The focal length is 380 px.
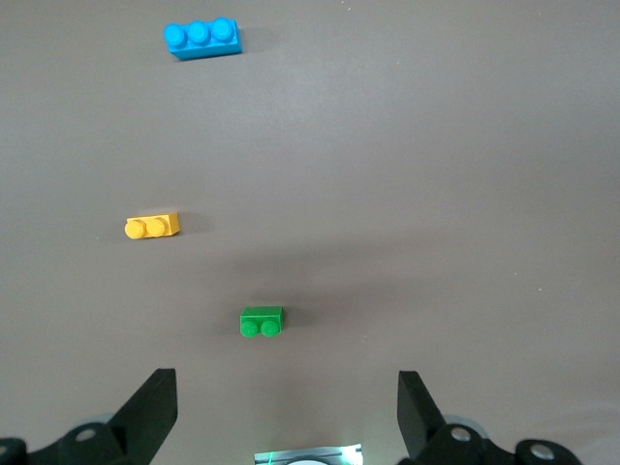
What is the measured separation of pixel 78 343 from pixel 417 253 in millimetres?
581

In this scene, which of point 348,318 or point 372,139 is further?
point 348,318

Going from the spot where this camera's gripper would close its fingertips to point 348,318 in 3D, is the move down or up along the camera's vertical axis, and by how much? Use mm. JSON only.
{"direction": "down", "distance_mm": 73}

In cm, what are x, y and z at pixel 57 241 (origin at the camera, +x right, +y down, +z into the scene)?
(-40.5, 0.8, 59.1)

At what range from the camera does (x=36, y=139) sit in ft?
1.835

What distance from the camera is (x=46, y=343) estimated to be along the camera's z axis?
2.049 feet

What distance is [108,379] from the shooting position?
0.639m

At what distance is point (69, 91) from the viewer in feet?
1.795

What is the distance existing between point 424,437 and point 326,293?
501mm

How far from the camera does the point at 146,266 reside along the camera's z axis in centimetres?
60.1

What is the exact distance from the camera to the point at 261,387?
25.46 inches

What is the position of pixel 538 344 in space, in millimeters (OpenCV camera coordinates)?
(387, 185, 639)

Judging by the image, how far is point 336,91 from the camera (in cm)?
55.4

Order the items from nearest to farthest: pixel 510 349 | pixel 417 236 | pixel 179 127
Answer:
pixel 179 127 → pixel 417 236 → pixel 510 349

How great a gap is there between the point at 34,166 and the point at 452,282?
0.681 m

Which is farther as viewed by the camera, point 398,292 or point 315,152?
point 398,292

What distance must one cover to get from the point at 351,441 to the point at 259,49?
0.668m

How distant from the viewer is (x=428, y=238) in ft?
1.966

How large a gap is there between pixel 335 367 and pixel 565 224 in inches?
17.40

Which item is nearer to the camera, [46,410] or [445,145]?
[445,145]

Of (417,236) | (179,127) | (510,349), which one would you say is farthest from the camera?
(510,349)

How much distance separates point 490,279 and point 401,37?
0.402 meters

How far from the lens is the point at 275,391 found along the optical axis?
64.9cm

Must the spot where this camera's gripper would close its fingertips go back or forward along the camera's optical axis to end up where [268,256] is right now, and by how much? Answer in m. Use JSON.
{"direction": "forward", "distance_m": 0.437}

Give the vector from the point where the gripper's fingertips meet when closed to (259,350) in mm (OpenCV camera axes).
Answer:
(-81, 129, 468)

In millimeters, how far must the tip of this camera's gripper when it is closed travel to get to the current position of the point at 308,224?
436

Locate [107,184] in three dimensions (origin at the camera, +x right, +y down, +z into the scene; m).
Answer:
(-0.317, -0.080, 0.575)
